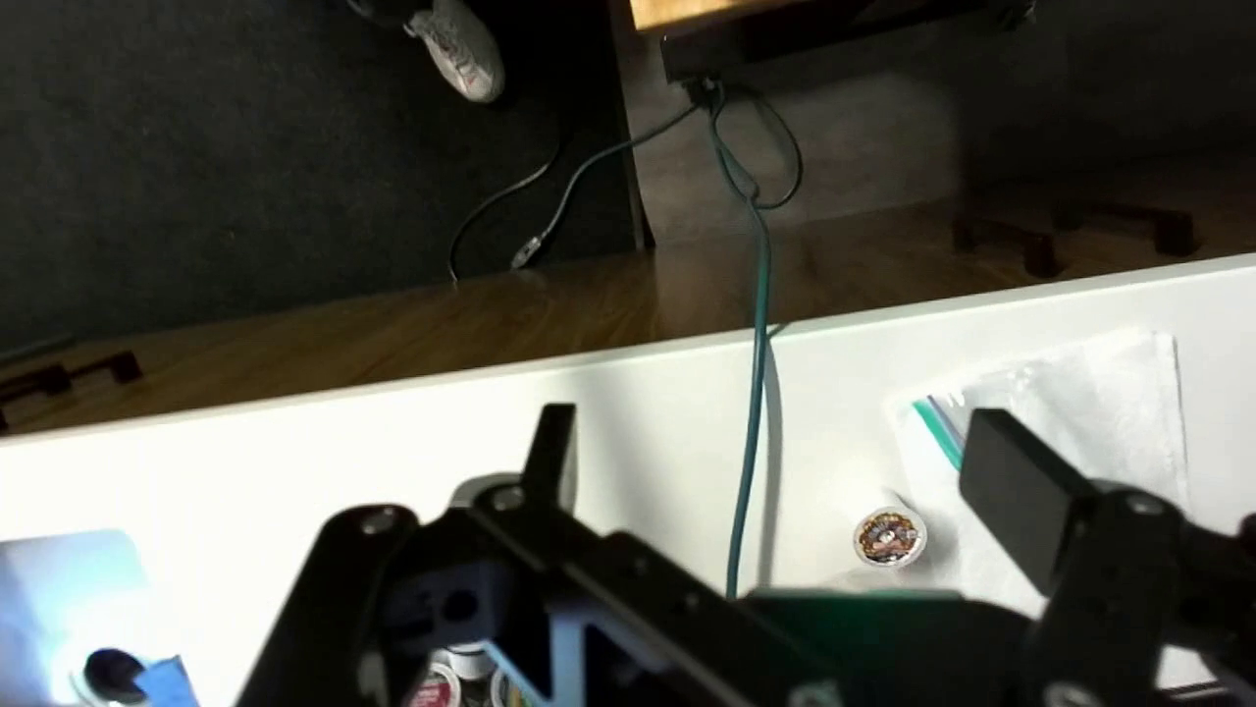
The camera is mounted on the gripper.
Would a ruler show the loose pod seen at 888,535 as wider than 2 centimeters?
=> Yep.
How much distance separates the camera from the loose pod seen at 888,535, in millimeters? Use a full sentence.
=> The depth of the loose pod seen at 888,535 is 498 millimeters.
